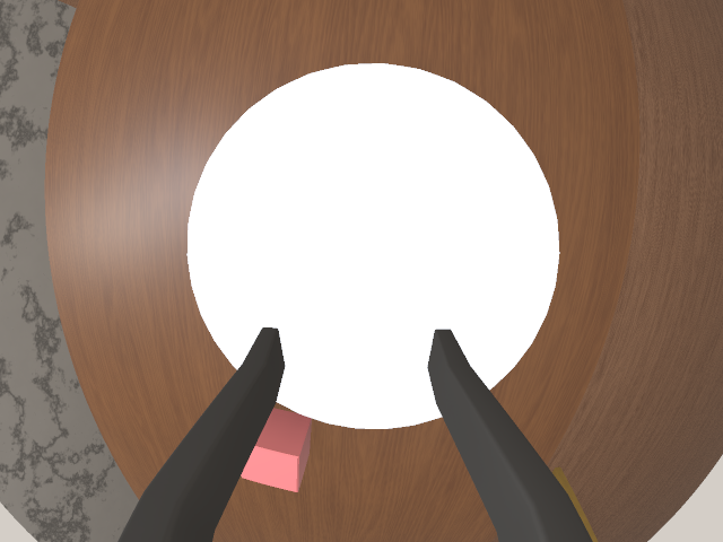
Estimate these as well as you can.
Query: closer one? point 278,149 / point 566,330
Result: Point 278,149
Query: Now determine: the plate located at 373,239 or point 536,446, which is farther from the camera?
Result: Point 536,446
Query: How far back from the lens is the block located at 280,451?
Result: 18.8 centimeters
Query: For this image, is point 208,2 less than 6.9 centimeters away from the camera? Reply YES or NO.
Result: NO
